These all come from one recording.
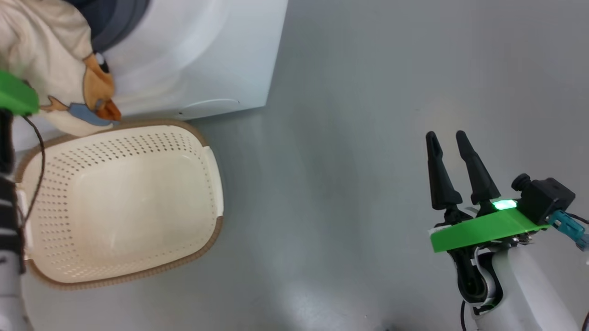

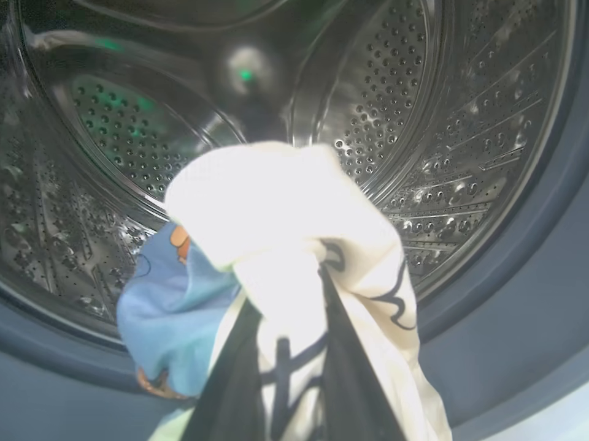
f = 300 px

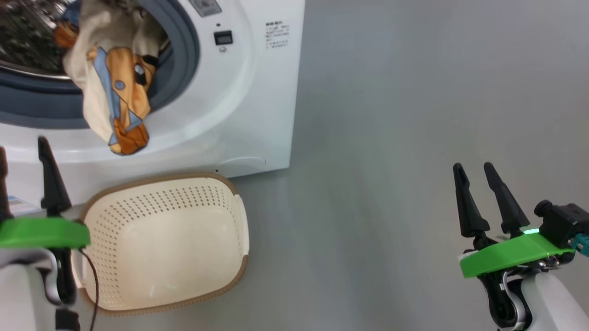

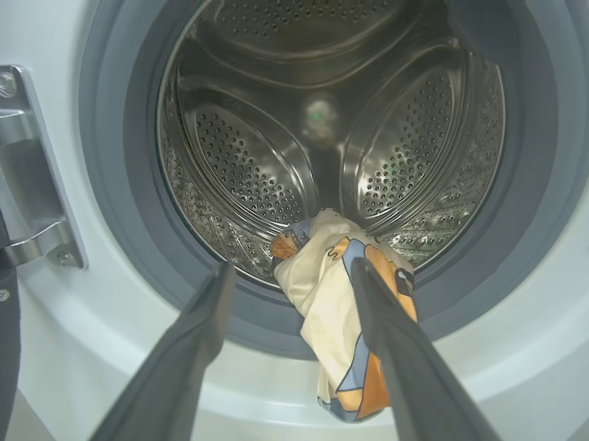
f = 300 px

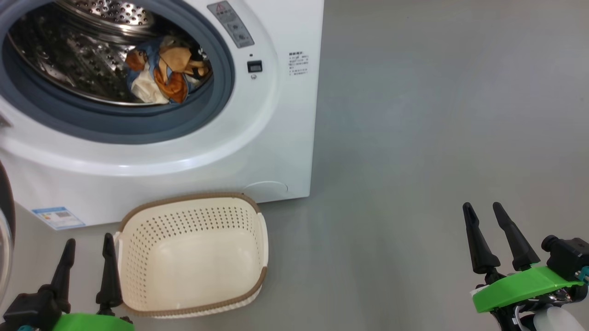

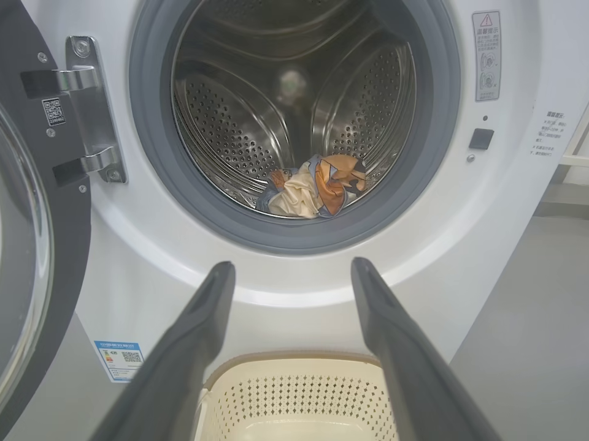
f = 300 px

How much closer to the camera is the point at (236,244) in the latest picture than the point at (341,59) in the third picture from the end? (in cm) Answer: 7.6 cm
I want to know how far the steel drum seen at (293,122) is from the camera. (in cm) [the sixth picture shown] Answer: around 63.9 cm
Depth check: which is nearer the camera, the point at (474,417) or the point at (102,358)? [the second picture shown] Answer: the point at (474,417)
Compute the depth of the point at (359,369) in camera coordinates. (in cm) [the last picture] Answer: around 43.7 cm
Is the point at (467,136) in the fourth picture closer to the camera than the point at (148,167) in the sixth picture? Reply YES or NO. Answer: NO
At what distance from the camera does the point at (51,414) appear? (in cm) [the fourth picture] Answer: around 29.8 cm
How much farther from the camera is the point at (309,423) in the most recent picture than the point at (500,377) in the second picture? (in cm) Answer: 34.7 cm
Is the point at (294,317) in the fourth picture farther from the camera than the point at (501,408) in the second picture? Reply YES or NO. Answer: YES
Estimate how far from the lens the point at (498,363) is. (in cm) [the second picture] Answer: around 12.9 cm
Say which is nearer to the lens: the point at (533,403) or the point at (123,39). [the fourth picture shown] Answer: the point at (123,39)
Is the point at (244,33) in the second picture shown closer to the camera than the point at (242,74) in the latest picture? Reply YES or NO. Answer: YES
